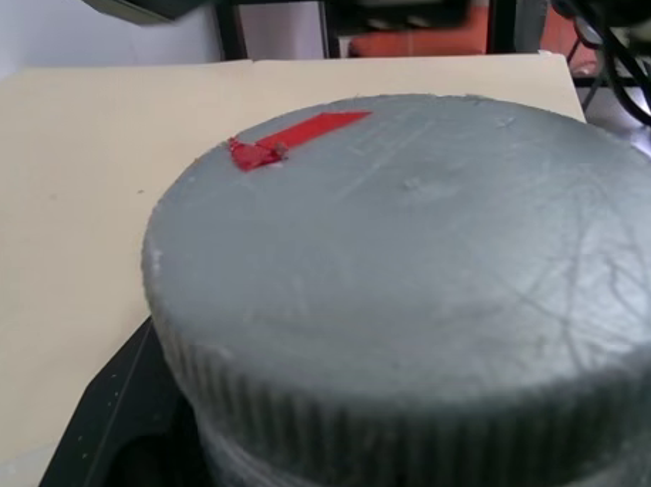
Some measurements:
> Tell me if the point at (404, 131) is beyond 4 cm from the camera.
Yes.
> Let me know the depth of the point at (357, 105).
About 7.2 cm.
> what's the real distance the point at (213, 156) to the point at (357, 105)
About 2.0 cm.
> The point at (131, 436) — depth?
About 6.3 cm.
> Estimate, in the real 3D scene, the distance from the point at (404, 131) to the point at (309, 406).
About 3.3 cm.
